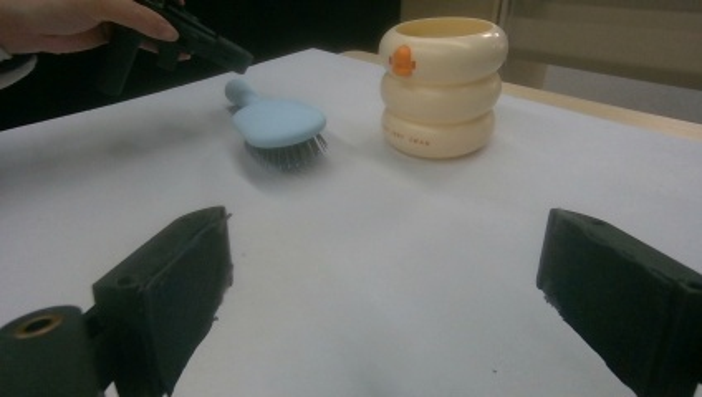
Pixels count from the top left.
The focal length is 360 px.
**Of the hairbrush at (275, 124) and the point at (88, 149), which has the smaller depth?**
hairbrush at (275, 124)

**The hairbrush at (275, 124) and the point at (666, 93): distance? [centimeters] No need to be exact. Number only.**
177

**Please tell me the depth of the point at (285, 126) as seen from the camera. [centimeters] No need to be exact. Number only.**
30

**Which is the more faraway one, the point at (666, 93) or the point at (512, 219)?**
point at (666, 93)

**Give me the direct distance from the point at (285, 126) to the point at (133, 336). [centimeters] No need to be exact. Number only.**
26

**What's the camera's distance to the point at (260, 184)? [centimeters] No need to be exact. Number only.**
31

